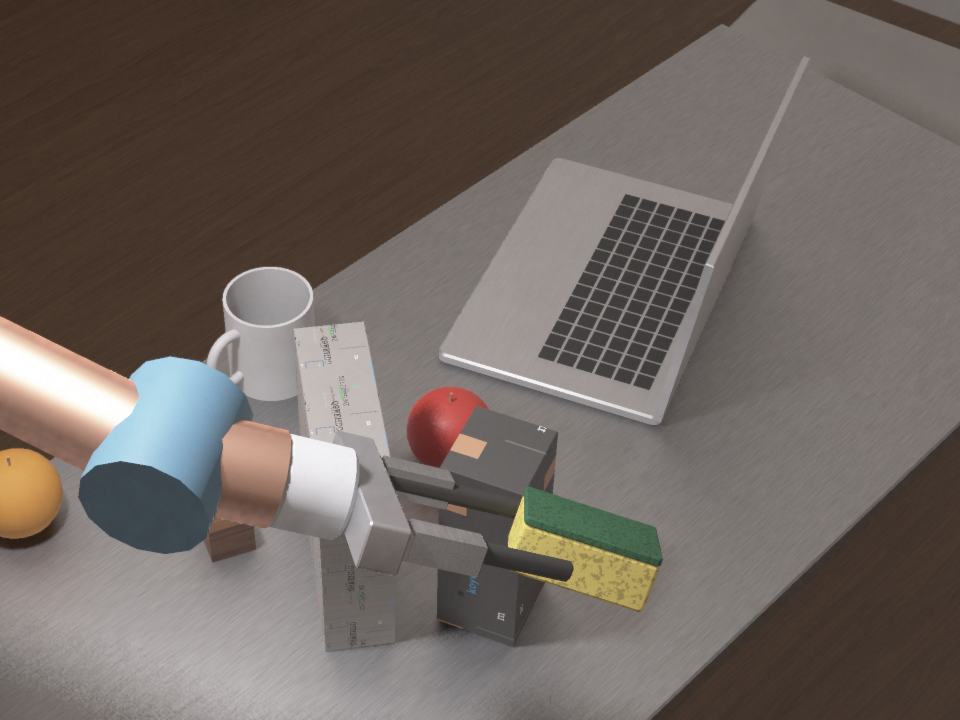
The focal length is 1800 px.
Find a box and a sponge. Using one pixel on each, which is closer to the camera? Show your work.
Box: pixel (504, 470), depth ≈ 135.8 cm
Sponge: pixel (591, 546), depth ≈ 117.1 cm
Depths: 117.1 < 135.8
Closer: sponge
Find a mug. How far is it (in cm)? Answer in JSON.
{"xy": [259, 345], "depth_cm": 161.5}
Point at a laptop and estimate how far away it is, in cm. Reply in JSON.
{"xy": [608, 283], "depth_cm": 177.5}
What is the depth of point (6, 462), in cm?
150.7
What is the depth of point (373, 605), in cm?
143.4
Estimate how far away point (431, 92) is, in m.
3.31
